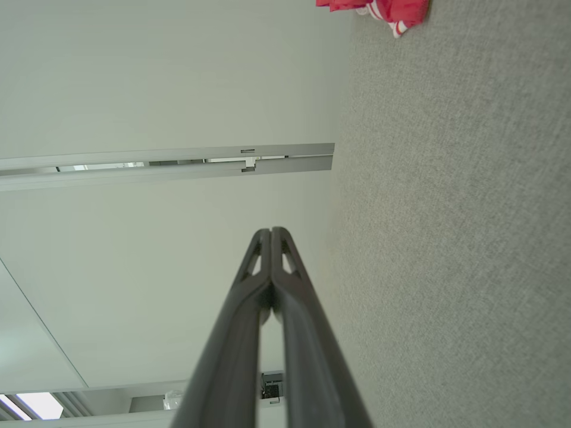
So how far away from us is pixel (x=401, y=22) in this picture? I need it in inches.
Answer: Estimated at 8.4 in.
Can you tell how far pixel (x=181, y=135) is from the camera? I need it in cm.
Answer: Somewhere near 71.0 cm.
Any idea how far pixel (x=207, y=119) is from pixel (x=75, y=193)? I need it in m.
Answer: Best guess: 0.427 m.
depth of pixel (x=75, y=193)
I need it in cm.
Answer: Pixel (x=75, y=193) sits about 75.4 cm away.
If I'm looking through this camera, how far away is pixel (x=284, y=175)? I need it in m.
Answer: Around 0.810 m.
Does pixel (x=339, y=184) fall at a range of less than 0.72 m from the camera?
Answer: yes
